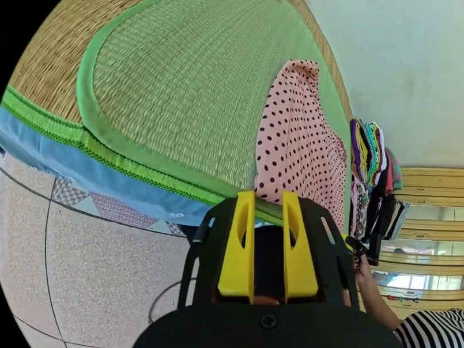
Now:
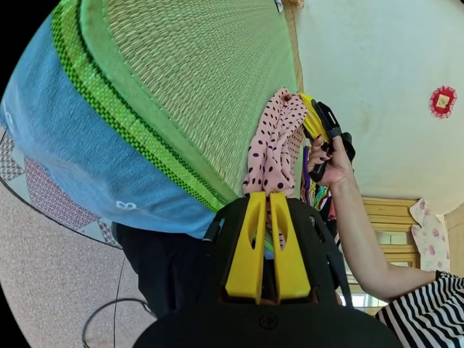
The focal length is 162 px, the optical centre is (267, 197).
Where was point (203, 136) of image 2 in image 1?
[214, 163]
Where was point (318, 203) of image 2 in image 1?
[372, 179]
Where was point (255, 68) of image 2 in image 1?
[258, 73]
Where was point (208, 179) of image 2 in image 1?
[224, 191]
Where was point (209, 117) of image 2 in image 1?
[216, 146]
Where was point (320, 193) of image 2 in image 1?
[372, 168]
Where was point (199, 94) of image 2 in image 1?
[202, 134]
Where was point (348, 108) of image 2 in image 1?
[388, 71]
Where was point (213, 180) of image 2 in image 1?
[229, 189]
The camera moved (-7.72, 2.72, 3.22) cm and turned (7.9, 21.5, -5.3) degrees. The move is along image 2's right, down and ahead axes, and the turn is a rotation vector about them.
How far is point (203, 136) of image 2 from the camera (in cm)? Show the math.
Match in image 1: (214, 163)
Lens distortion: too large to triangulate
Depth ≈ 13.5 cm
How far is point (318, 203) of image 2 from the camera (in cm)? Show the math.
Match in image 1: (372, 179)
Lens distortion: too large to triangulate
Depth ≈ 148.6 cm
